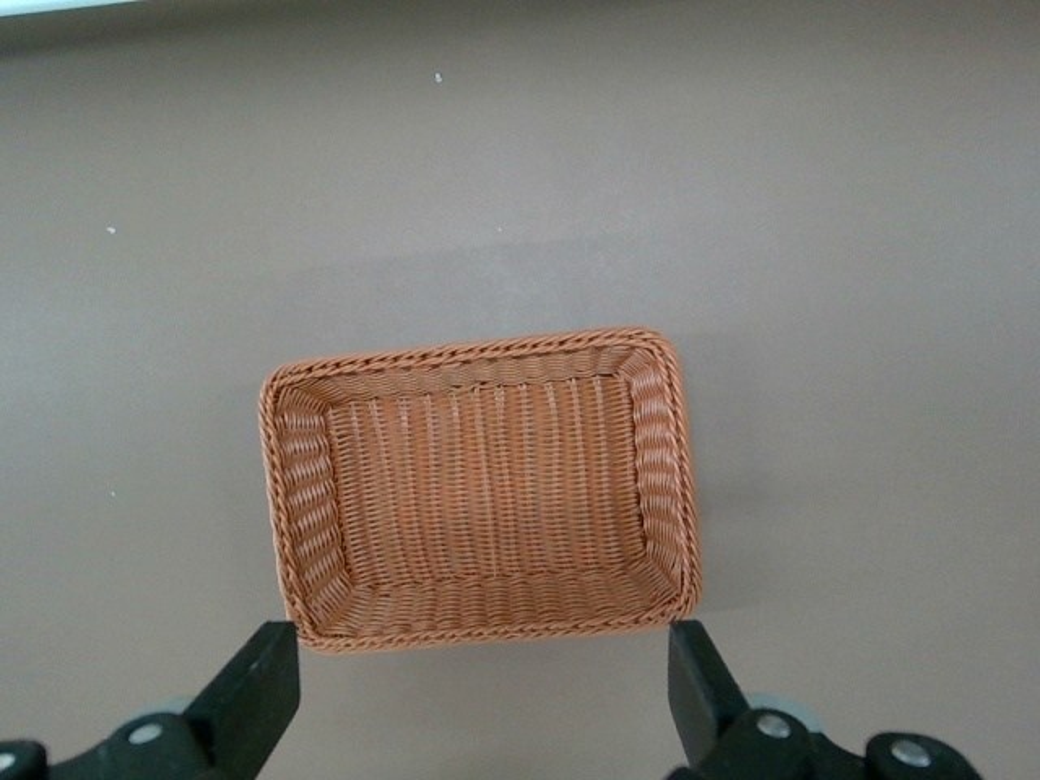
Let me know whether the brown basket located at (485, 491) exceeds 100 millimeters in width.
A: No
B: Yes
B
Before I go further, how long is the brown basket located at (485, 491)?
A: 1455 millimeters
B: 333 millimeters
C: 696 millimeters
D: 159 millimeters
B
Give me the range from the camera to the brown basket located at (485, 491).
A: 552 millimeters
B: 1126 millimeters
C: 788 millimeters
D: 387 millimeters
A
